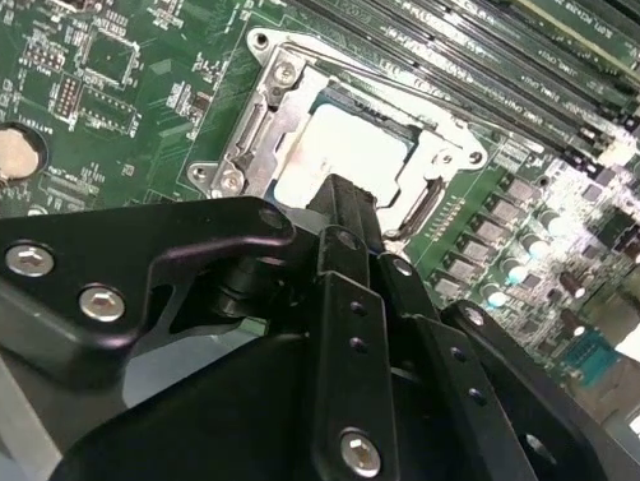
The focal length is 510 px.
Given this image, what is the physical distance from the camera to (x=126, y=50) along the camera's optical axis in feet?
0.58

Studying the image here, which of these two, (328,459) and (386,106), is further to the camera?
(386,106)

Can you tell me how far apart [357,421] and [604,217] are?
0.20m

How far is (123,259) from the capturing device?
0.259 ft

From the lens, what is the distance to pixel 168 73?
18.2cm

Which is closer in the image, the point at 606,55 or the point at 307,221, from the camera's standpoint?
the point at 307,221

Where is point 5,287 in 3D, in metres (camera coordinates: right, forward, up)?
(-0.041, 0.064, -0.006)

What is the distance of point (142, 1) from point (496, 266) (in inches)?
7.07

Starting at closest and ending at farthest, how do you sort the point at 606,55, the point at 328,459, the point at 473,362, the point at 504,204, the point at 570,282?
the point at 328,459
the point at 473,362
the point at 606,55
the point at 504,204
the point at 570,282

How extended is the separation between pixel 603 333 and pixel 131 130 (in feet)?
0.72

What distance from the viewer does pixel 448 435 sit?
79 millimetres

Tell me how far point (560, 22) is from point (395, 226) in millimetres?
95

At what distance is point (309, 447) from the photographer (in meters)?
0.06

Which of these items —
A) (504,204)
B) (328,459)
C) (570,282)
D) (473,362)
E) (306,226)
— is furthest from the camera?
(570,282)

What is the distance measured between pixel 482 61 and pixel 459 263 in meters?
0.08

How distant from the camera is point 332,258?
11.2 centimetres

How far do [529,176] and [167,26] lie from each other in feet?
0.50

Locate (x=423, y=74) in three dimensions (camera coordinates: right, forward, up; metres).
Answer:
(0.038, 0.185, 0.061)

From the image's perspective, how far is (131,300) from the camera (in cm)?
7.3

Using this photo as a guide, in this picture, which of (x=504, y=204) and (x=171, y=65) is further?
(x=504, y=204)

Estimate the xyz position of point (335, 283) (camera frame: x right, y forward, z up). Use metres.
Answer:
(0.003, 0.097, -0.008)

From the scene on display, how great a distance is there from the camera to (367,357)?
0.08m

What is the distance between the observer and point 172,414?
65 millimetres
